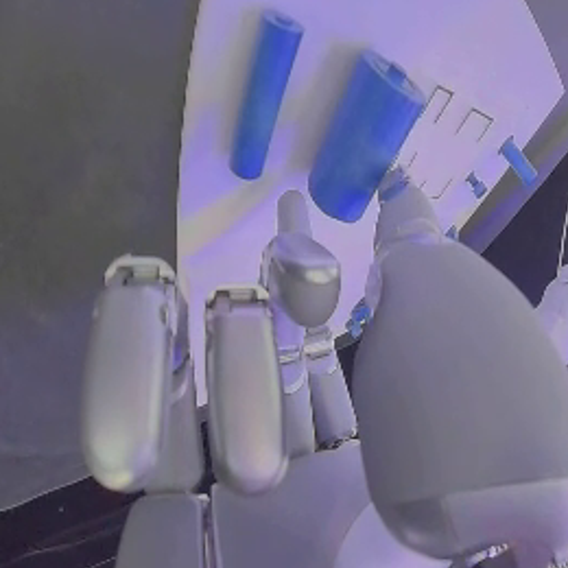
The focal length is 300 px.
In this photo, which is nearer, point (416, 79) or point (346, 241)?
point (416, 79)

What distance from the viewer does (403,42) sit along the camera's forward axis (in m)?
0.110

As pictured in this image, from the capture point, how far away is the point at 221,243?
0.160 m

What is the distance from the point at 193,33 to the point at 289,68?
1.34 inches

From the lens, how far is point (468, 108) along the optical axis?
0.451ft

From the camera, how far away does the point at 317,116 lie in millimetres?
126

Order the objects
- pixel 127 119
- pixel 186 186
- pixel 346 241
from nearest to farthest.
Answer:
pixel 127 119 → pixel 186 186 → pixel 346 241

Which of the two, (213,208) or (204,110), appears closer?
(204,110)

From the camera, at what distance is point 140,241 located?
13.6 centimetres

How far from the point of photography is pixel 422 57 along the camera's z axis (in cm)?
12.0

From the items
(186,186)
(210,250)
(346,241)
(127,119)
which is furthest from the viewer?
(346,241)

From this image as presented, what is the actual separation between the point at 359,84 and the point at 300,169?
51 mm

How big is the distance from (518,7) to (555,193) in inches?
27.57

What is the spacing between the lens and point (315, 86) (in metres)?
0.113

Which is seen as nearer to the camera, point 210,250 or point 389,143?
point 389,143

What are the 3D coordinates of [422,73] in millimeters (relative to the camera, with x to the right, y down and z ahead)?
(69, -91, 127)

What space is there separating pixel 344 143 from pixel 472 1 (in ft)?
0.319

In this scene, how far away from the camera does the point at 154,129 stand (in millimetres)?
103

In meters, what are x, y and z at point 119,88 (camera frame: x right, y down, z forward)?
(-0.058, -0.050, 0.085)

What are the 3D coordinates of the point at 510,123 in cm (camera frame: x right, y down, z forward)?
(20.7, -12.5, 20.4)

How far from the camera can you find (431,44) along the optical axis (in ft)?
0.379

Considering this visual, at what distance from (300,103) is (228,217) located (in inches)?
2.26
